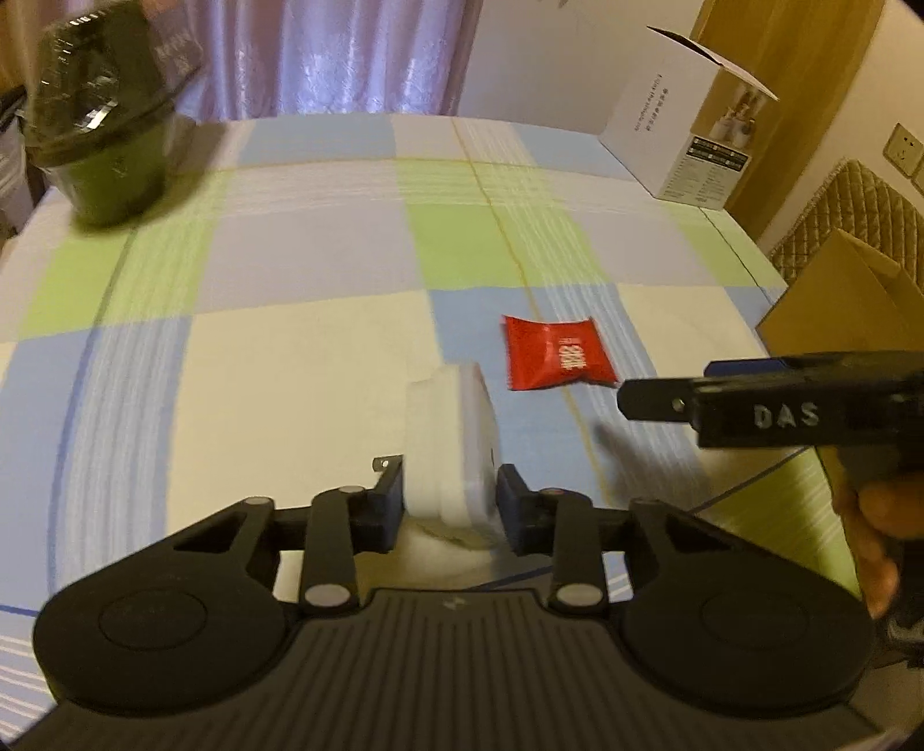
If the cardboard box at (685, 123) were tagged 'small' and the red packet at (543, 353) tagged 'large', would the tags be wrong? Yes.
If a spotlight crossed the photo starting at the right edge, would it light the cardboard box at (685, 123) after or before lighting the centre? Before.
